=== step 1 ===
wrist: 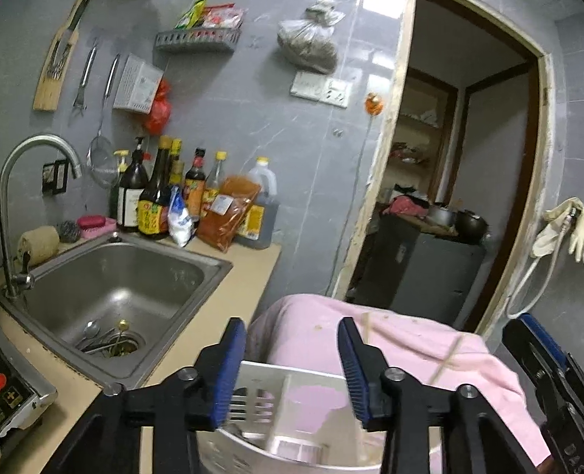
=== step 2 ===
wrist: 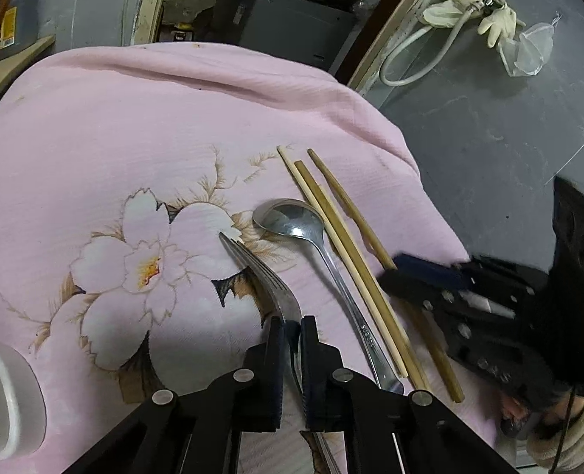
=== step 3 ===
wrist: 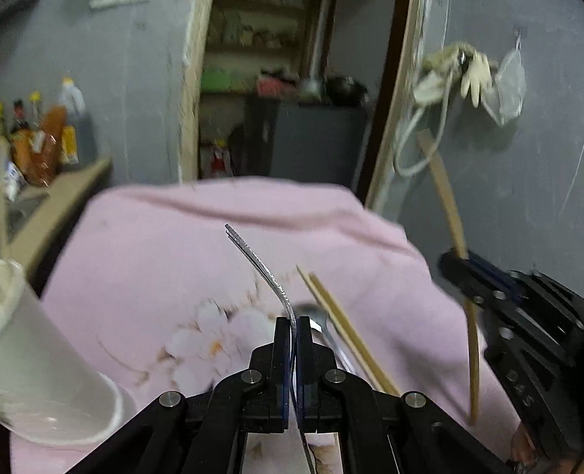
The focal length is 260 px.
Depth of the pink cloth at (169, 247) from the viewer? Its depth is about 281 millimetres.
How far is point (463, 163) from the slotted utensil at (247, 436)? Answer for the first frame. roughly 2051 millimetres
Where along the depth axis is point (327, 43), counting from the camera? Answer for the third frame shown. 1479 millimetres or so.
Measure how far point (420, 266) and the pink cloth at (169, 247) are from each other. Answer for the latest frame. I get 327 millimetres.
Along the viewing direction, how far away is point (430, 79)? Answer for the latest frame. Estimated at 660 millimetres.
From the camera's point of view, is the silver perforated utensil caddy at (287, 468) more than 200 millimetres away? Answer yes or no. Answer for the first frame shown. No
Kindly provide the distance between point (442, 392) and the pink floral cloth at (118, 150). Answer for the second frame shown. Approximately 276 millimetres.
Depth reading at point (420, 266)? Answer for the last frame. 329 millimetres, roughly.
